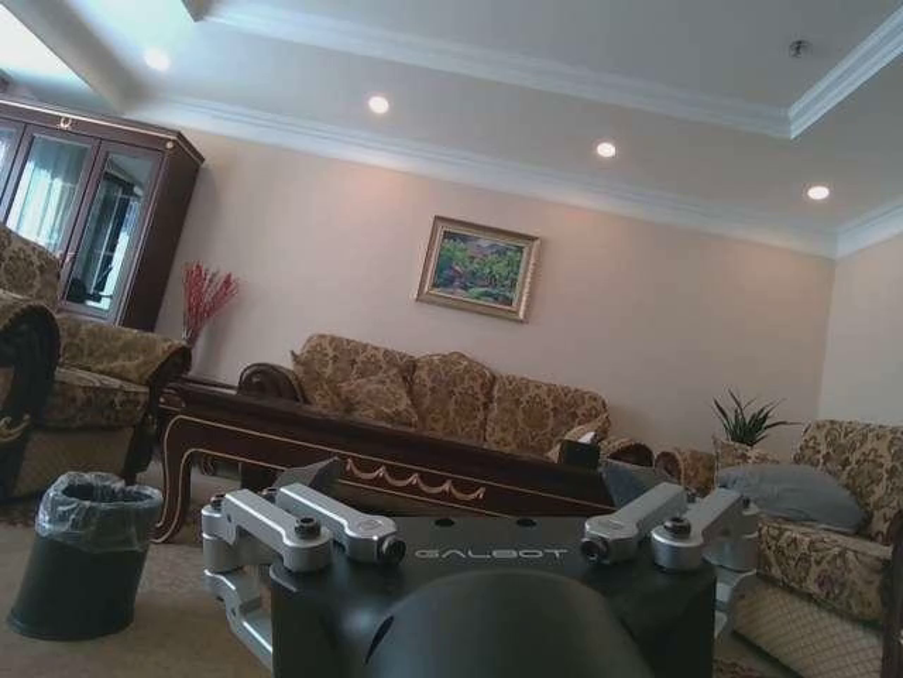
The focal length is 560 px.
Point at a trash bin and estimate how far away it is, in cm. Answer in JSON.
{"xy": [82, 551], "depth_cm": 109.4}
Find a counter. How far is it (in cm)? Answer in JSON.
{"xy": [380, 459], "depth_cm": 180.6}
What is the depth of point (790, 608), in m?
1.739
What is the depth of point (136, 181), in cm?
372.9
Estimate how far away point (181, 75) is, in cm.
387.1
